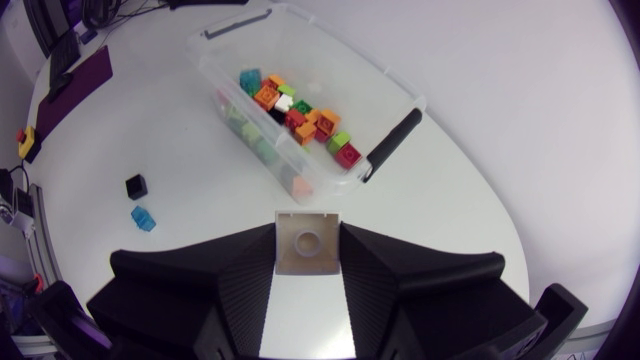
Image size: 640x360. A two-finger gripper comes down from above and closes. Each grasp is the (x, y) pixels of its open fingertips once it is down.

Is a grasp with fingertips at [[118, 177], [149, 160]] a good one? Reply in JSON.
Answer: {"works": false, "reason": "misses"}

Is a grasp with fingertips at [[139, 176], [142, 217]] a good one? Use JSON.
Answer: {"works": false, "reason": "blocked"}

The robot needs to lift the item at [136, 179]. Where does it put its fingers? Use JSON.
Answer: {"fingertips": [[122, 196], [155, 178]]}

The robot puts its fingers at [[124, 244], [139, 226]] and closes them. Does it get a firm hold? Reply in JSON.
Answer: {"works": false, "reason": "finger_hits_object"}

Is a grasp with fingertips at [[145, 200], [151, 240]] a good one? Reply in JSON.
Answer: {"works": true}

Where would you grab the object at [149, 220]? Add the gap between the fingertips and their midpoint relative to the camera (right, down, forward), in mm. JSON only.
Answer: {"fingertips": [[137, 229], [154, 211]], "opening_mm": 45, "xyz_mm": [-261, 82, 283]}

